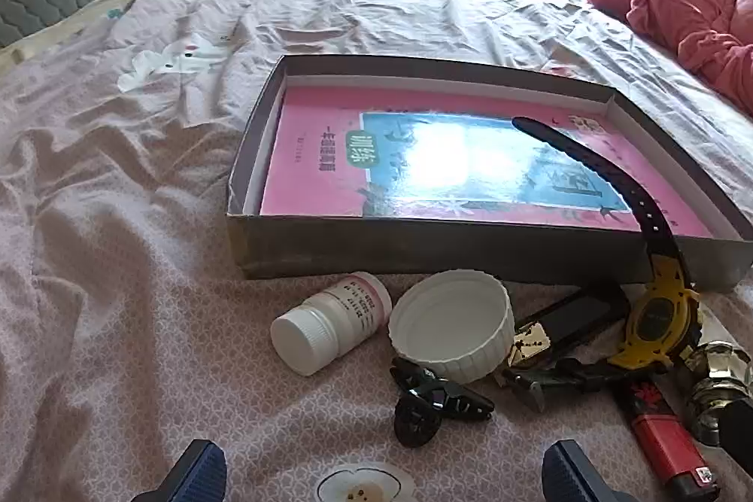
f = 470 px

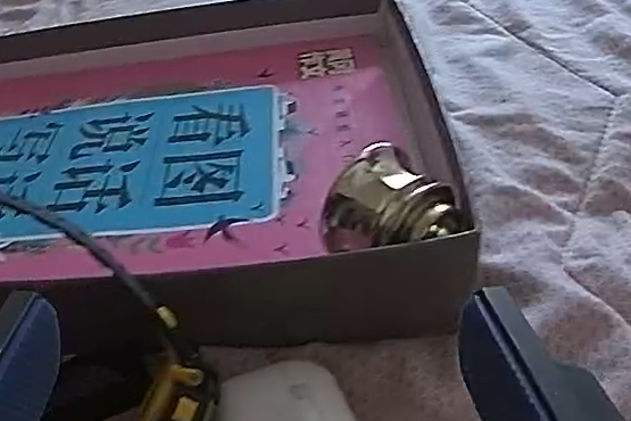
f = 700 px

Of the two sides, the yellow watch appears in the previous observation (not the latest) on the right.
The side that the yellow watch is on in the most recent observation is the left.
